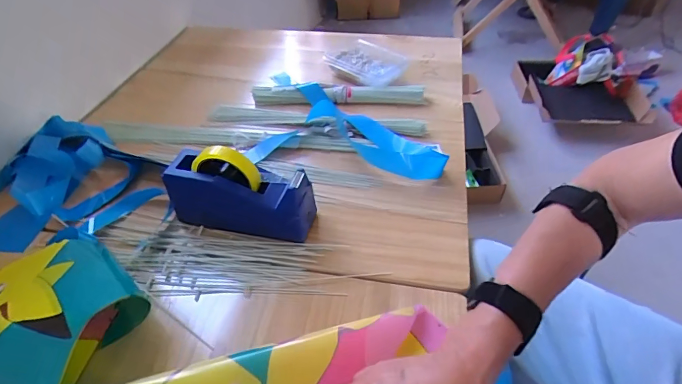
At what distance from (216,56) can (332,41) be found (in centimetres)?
29.5

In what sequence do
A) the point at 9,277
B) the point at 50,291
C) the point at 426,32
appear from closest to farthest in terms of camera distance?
the point at 50,291 < the point at 9,277 < the point at 426,32

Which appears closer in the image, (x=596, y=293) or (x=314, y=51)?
(x=596, y=293)

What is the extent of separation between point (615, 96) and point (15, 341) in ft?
5.81

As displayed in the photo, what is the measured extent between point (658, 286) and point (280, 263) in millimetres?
1111

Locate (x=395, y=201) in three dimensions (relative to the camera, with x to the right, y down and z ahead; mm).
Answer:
(86, 15, 626)

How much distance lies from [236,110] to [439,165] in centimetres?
43.0

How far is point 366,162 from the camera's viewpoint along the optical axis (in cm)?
68.6

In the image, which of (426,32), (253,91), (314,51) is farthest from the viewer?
(426,32)

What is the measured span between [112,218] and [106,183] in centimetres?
11.9

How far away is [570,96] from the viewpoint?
146.1cm

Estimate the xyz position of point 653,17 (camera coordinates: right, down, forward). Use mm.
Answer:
(1612, -897, 2032)

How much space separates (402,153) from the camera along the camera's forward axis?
2.160ft

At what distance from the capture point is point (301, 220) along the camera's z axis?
1.782ft

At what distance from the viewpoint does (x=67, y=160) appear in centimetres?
70.1

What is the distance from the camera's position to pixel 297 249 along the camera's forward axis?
55.8 cm

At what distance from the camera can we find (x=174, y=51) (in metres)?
0.96

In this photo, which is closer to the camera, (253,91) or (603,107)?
(253,91)

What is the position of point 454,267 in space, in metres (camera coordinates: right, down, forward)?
(0.152, 0.101, 0.528)

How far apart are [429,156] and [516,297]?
34.9cm

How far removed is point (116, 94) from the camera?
2.993ft

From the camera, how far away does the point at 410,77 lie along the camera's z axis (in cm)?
85.1

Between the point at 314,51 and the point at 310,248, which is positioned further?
the point at 314,51
